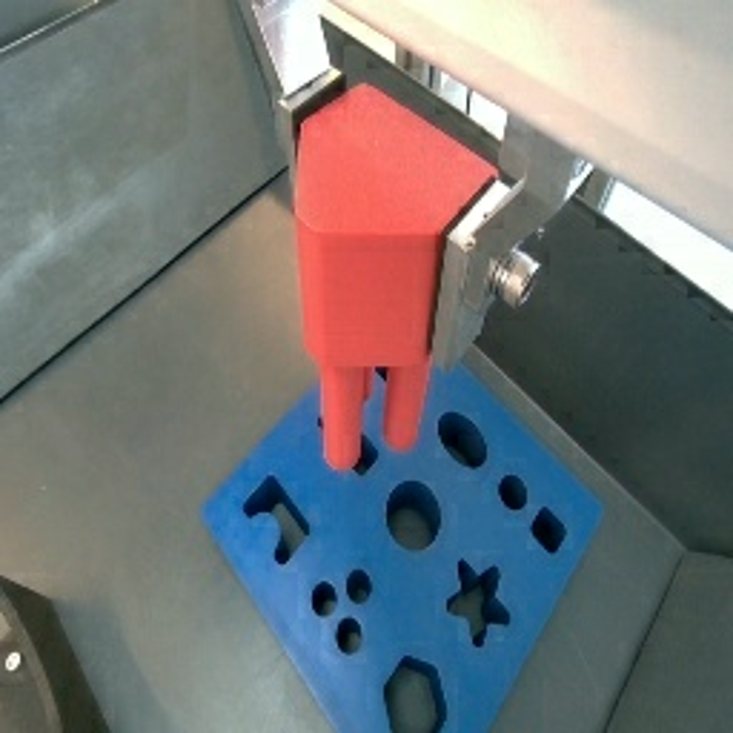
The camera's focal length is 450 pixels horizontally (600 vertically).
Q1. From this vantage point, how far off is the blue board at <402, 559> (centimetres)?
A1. about 33.6 cm

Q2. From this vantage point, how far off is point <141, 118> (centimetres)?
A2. about 49.7 cm

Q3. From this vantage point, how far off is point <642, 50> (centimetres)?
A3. about 5.9 cm

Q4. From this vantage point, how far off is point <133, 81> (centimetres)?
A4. about 49.0 cm

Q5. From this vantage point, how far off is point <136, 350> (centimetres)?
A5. about 47.2 cm

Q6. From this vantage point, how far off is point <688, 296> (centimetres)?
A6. about 30.2 cm

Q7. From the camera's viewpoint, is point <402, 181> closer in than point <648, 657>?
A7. yes

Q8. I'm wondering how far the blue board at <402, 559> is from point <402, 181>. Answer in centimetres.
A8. about 26.5 cm

